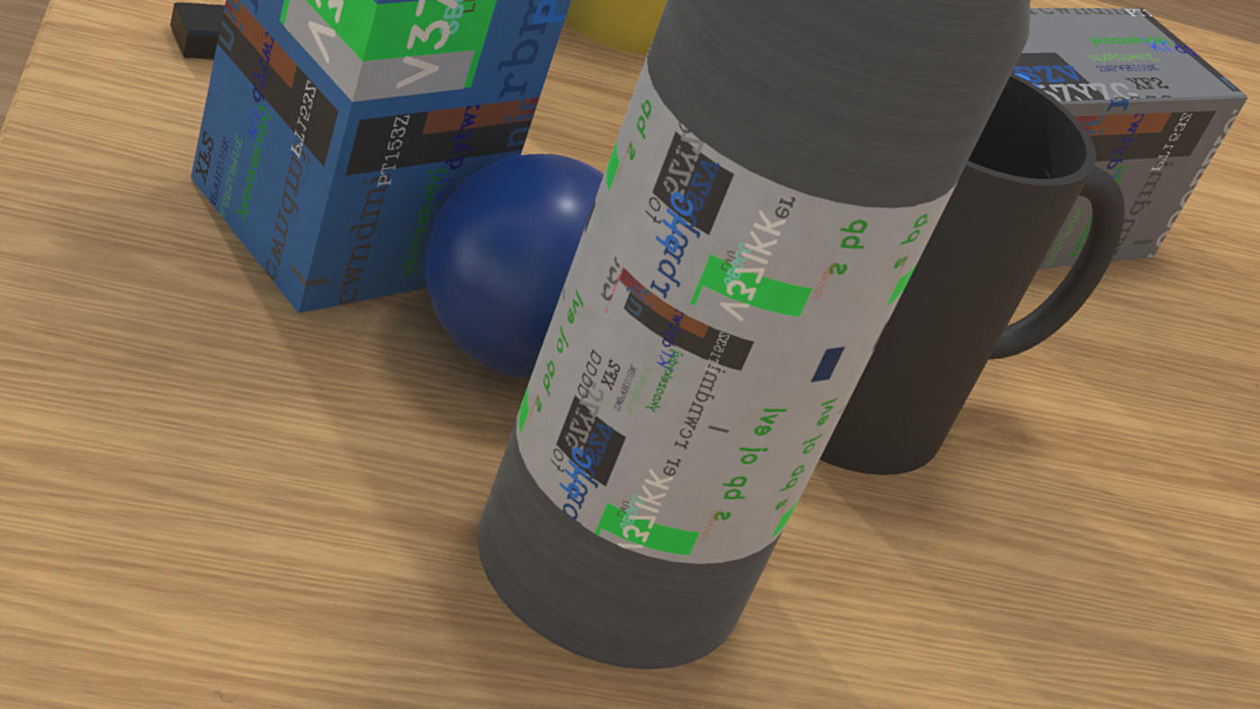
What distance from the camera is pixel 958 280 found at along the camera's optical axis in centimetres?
52.8

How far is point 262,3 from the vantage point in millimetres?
530

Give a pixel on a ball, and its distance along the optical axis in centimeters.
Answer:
(508, 255), 51.3 centimeters

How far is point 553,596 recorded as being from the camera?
470 millimetres

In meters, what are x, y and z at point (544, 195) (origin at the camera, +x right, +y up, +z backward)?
(-0.024, 0.045, -0.519)

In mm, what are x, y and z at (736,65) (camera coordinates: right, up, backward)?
(22, 60, -381)

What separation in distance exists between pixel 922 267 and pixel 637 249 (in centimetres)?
13.8

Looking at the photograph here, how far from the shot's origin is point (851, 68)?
1.218 ft

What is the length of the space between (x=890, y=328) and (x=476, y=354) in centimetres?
12.1

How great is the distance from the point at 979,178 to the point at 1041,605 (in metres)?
0.13

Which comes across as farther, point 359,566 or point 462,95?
point 462,95

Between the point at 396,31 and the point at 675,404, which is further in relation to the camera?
the point at 396,31

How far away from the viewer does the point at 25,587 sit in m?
0.44

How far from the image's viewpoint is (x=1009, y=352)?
0.60m

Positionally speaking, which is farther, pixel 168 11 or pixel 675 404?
pixel 168 11

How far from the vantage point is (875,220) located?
0.40 metres

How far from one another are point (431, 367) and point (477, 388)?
0.01 metres

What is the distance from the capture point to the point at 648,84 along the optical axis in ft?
1.34
